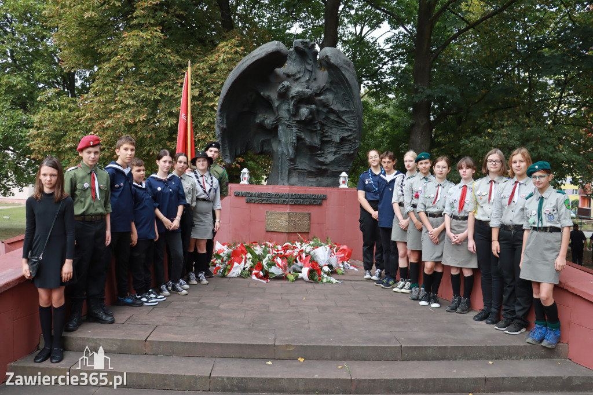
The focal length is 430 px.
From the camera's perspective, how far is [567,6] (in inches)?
499

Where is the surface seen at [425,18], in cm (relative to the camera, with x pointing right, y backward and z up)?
(427, -1420, 593)

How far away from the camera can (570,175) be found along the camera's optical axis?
1279 centimetres

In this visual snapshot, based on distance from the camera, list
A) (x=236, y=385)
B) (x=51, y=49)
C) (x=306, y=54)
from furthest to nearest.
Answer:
(x=51, y=49)
(x=306, y=54)
(x=236, y=385)

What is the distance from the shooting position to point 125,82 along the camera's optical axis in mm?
12781

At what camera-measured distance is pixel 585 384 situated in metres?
3.45

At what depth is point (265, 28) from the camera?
1756cm

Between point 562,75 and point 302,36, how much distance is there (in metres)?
9.78

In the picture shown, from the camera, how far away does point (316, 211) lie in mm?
7492

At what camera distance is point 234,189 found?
776 centimetres

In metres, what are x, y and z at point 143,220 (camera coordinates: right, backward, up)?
(-1.67, -4.67, -0.26)

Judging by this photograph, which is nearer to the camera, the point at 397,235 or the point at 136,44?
the point at 397,235

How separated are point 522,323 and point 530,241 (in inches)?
32.8

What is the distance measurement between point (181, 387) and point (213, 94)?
10489 millimetres

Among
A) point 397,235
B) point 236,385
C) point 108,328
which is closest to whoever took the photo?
point 236,385

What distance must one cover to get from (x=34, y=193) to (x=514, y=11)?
1501 cm

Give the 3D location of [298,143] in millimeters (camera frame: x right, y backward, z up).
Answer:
(38, -7969, 1008)

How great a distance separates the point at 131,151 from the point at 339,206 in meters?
4.08

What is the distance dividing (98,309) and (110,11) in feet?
40.3

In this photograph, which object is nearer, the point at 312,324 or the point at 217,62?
the point at 312,324

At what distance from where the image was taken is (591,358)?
359 centimetres

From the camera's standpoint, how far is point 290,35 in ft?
58.2

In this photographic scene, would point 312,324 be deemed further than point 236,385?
Yes
